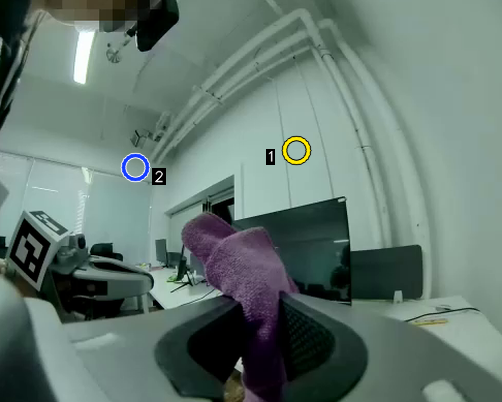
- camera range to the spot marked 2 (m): 2.8
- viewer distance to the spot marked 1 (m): 1.2
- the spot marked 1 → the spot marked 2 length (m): 3.1
